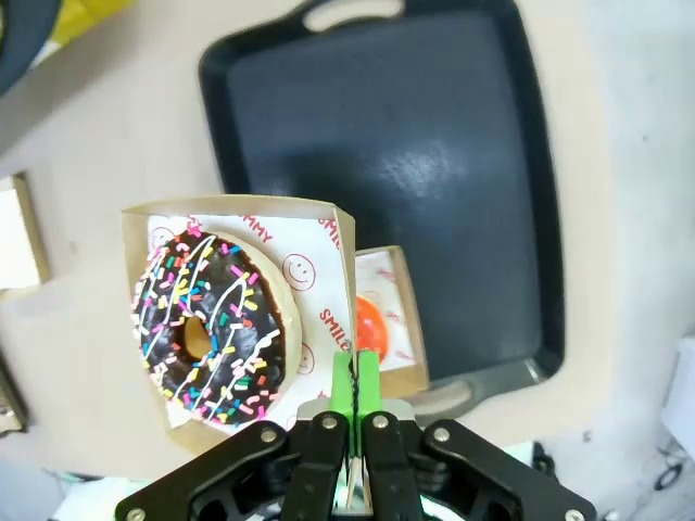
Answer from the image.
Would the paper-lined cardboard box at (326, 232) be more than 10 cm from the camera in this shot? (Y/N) Y
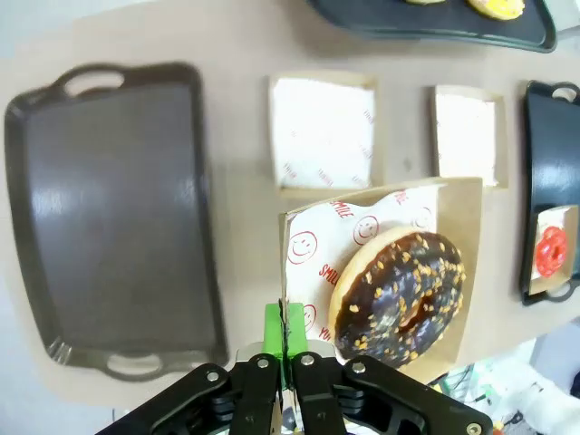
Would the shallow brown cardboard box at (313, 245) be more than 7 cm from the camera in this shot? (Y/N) Y
